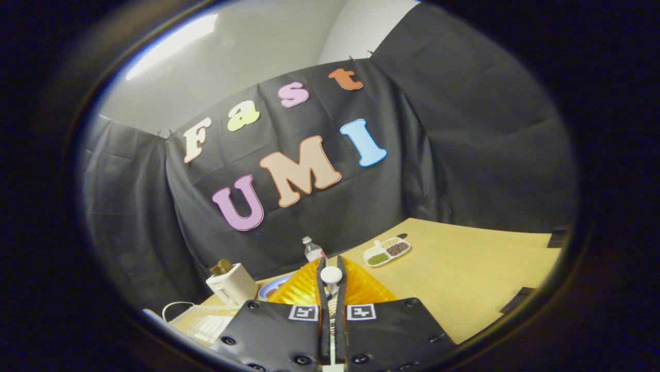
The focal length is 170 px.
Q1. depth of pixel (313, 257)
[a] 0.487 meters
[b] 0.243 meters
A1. a

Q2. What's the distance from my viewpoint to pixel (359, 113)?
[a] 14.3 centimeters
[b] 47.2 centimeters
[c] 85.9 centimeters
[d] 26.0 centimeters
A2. c

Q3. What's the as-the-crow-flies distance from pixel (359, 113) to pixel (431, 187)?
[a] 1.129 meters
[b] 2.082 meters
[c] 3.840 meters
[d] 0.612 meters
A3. d

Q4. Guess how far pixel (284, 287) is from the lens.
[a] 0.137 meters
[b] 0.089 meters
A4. b

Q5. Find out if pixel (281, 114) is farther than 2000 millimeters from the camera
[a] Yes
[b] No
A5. b

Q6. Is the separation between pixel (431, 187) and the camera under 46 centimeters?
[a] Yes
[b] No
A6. b

